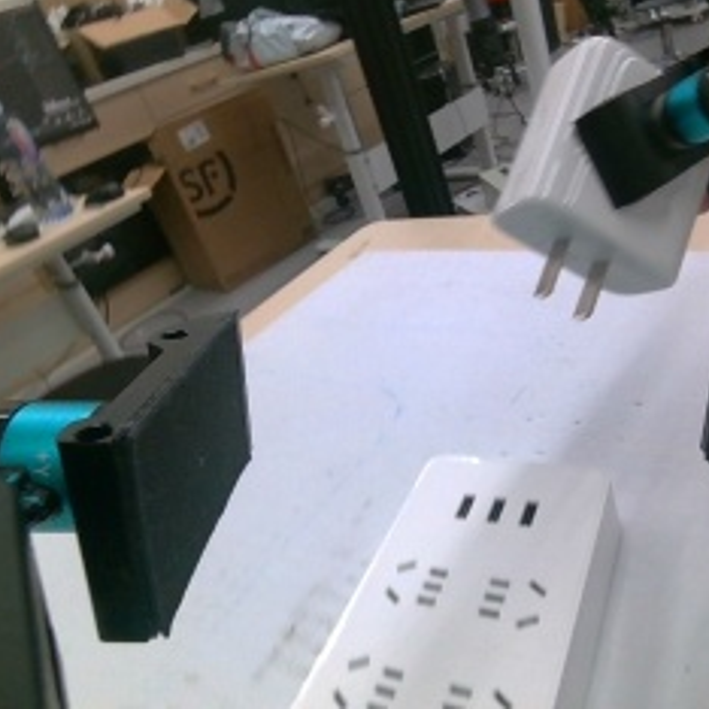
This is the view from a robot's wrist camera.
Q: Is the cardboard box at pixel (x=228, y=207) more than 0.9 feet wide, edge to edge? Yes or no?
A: yes
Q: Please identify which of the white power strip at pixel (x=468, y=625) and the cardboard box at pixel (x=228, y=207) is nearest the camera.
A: the white power strip
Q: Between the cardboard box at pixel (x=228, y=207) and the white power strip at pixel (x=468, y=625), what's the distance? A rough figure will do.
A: approx. 8 feet
